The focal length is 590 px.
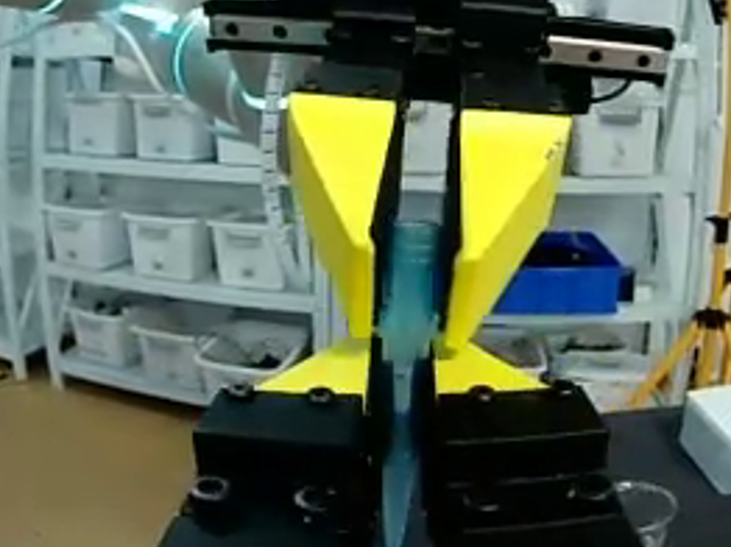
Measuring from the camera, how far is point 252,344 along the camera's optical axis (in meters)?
2.103

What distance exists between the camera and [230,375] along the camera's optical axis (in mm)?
1863

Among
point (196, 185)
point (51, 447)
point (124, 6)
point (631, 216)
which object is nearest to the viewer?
point (124, 6)

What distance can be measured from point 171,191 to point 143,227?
45.8cm

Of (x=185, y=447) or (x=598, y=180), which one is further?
(x=185, y=447)

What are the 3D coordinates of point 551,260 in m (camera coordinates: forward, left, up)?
(2.015, -0.649, 0.028)

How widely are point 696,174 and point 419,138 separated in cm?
87.4

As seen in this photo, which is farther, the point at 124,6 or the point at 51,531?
the point at 51,531

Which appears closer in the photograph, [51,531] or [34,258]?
[51,531]

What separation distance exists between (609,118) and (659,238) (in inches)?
28.08

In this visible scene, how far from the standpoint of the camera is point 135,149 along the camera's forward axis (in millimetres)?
2054

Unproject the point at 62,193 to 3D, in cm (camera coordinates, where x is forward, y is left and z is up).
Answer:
(244.5, 139.2, 29.0)

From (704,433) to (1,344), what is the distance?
101.67 inches

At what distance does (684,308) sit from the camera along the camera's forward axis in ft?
5.648

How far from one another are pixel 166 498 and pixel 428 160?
1.307 meters

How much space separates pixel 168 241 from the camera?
77.87 inches

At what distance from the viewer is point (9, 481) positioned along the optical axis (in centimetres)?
154.8

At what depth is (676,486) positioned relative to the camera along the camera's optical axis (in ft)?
1.696

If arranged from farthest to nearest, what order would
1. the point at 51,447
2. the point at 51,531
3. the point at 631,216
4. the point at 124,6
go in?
1. the point at 631,216
2. the point at 51,447
3. the point at 51,531
4. the point at 124,6

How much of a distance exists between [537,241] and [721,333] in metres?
0.820

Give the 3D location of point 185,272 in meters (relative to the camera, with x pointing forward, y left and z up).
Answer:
(2.007, 0.626, -0.015)

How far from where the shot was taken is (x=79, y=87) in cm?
234.1

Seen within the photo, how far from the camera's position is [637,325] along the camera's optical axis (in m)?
2.210
